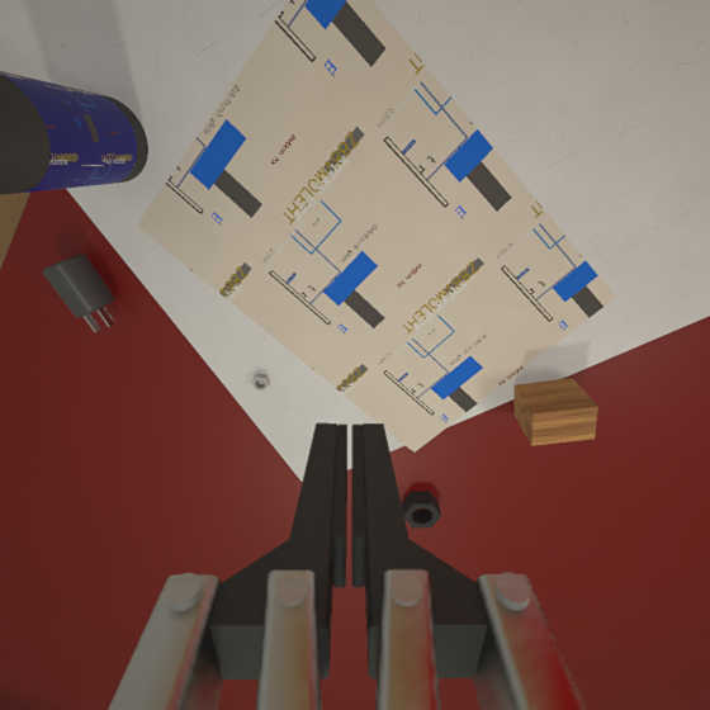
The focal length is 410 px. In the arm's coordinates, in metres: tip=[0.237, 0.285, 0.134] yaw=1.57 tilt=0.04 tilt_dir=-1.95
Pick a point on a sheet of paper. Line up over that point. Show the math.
Sheet of paper: at (372, 223)
Going straight down, the gripper lands at: (362, 252)
Offset right in the picture: about 0.006 m
Offset up in the picture: about 0.020 m
Picture right, in the arm's axes = (cos(yaw), sin(yaw)) = (cos(1.57), sin(1.57)) = (0.001, 1.000)
Picture up, in the arm's axes = (-sin(yaw), cos(yaw)) = (-1.000, 0.001)
Move = offset right * picture right + offset up * picture up = 0.006 * (0.001, 1.000) + 0.020 * (-1.000, 0.001) = (-0.020, 0.006) m
New position = tip + move = (0.237, 0.285) + (-0.020, 0.006) = (0.217, 0.291) m
Length of the move = sqrt((-0.020)^2 + 0.006^2) = 0.021 m
Already lined up (within 0.02 m)? 0.021 >= 0.02, so no
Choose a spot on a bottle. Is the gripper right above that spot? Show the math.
Bottle: at (65, 137)
Going straight down, the gripper lands at: (362, 252)
Offset right in the picture: about -0.147 m
Offset up in the picture: about 0.071 m
Picture right, in the arm's axes = (cos(yaw), sin(yaw)) = (cos(1.57), sin(1.57)) = (0.001, 1.000)
Picture up, in the arm's axes = (-sin(yaw), cos(yaw)) = (-1.000, 0.001)
Move = offset right * picture right + offset up * picture up = -0.147 * (0.001, 1.000) + 0.071 * (-1.000, 0.001) = (-0.071, -0.147) m
New position = tip + move = (0.237, 0.285) + (-0.071, -0.147) = (0.166, 0.138) m
Length of the move = sqrt((-0.071)^2 + (-0.147)^2) = 0.163 m
Lined up (within 0.02 m)? 0.163 >= 0.02, so no
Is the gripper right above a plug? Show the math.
Plug: at (81, 289)
Going straight down, the gripper lands at: (362, 252)
Offset right in the picture: about -0.202 m
Offset up in the picture: about -0.024 m
Picture right, in the arm's axes = (cos(yaw), sin(yaw)) = (cos(1.57), sin(1.57)) = (0.001, 1.000)
Picture up, in the arm's axes = (-sin(yaw), cos(yaw)) = (-1.000, 0.001)
Move = offset right * picture right + offset up * picture up = -0.202 * (0.001, 1.000) + (-0.024) * (-1.000, 0.001) = (0.024, -0.202) m
New position = tip + move = (0.237, 0.285) + (0.024, -0.202) = (0.261, 0.083) m
Length of the move = sqrt(0.024^2 + (-0.202)^2) = 0.203 m
Lined up (within 0.02 m)? 0.203 >= 0.02, so no
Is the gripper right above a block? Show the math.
Block: at (554, 411)
Going straight down, the gripper lands at: (362, 252)
Offset right in the picture: about 0.146 m
Offset up in the picture: about -0.108 m
Picture right, in the arm's axes = (cos(yaw), sin(yaw)) = (cos(1.57), sin(1.57)) = (0.001, 1.000)
Picture up, in the arm's axes = (-sin(yaw), cos(yaw)) = (-1.000, 0.001)
Move = offset right * picture right + offset up * picture up = 0.146 * (0.001, 1.000) + (-0.108) * (-1.000, 0.001) = (0.108, 0.146) m
New position = tip + move = (0.237, 0.285) + (0.108, 0.146) = (0.345, 0.431) m
Length of the move = sqrt(0.108^2 + 0.146^2) = 0.182 m
Lined up (within 0.02 m)? 0.182 >= 0.02, so no
